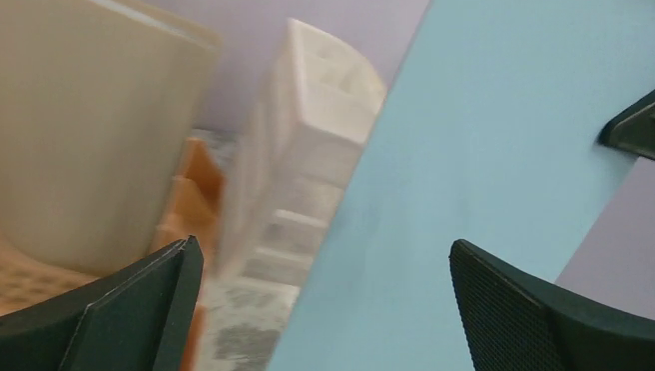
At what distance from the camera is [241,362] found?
48.4 centimetres

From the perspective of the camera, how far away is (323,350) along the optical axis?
0.712ft

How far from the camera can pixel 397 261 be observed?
0.211 metres

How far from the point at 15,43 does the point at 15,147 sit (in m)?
0.083

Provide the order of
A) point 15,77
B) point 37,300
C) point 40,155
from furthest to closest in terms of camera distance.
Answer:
point 37,300
point 40,155
point 15,77

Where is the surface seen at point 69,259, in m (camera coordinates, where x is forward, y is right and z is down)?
(0.393, -0.238, 0.068)

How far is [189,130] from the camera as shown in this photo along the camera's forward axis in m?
0.350

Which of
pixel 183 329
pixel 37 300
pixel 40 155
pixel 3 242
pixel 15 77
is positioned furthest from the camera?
pixel 37 300

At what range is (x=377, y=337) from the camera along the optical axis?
0.234 metres

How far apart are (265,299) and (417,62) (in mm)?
452

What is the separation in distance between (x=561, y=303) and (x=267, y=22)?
62.6cm

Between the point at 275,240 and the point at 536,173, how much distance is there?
0.328 meters

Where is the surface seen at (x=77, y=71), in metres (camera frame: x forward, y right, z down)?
(0.309, -0.181, -0.082)

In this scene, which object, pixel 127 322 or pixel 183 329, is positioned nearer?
pixel 127 322

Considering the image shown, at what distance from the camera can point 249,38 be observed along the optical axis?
0.646 m

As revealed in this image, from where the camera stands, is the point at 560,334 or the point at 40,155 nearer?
the point at 560,334

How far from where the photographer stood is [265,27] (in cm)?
64.2

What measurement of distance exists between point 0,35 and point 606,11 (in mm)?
363

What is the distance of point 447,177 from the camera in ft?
0.655

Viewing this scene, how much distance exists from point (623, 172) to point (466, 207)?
131 mm

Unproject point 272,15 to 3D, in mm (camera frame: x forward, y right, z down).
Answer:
(632, -81, -249)

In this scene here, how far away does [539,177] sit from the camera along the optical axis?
9.20 inches

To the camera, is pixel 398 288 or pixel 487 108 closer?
pixel 487 108
